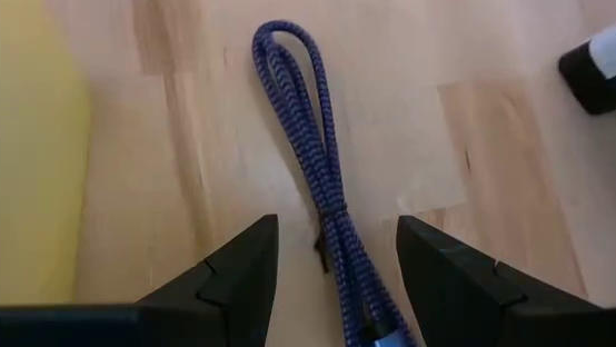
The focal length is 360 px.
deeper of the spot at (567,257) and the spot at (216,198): the spot at (567,257)
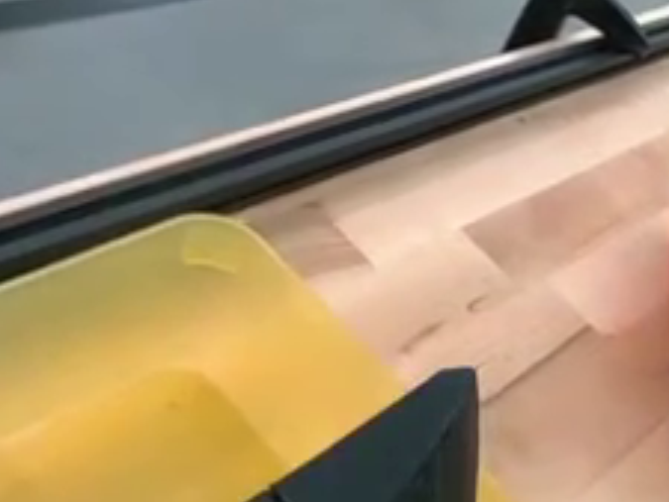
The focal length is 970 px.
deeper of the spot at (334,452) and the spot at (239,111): the spot at (239,111)
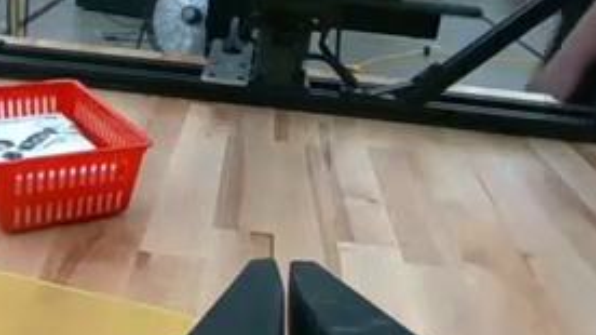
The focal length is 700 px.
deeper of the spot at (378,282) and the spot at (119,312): the spot at (378,282)
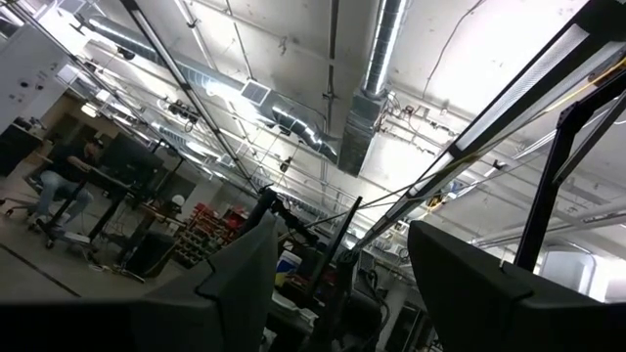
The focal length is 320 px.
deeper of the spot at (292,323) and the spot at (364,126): the spot at (364,126)
